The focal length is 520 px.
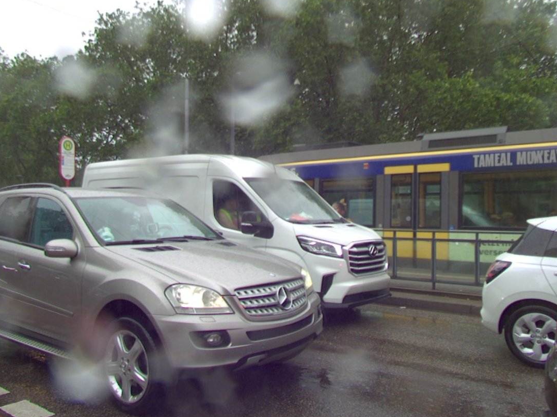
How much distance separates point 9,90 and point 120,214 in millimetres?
61726

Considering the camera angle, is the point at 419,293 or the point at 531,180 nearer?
the point at 419,293

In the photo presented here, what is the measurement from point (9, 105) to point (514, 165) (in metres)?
53.3

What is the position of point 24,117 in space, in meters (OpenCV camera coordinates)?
(-25.65, -8.93, 50.12)

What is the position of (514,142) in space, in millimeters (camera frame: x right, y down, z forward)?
(4904, -1345, 11136)

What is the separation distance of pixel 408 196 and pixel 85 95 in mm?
39044

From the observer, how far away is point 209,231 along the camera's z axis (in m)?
5.47

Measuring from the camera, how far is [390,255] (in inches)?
297

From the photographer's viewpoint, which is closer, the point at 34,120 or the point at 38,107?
the point at 38,107

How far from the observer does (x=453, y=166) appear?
1168cm

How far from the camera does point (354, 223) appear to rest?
25.8 feet

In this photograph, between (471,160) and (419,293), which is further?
(471,160)

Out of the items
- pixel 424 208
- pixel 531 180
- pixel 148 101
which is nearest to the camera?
pixel 531 180

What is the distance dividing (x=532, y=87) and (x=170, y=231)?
31.2 meters

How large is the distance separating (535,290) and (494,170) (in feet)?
21.6

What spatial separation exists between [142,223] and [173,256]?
212 cm

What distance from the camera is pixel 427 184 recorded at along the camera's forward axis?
1186 cm

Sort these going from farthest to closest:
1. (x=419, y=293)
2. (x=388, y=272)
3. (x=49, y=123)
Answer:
1. (x=49, y=123)
2. (x=419, y=293)
3. (x=388, y=272)

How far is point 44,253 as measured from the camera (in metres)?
4.42

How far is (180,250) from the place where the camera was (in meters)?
4.13

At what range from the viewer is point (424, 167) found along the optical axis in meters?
12.0

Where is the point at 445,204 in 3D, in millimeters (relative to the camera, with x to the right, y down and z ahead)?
(3686, -81, 11763)

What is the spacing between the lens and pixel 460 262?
11508 millimetres
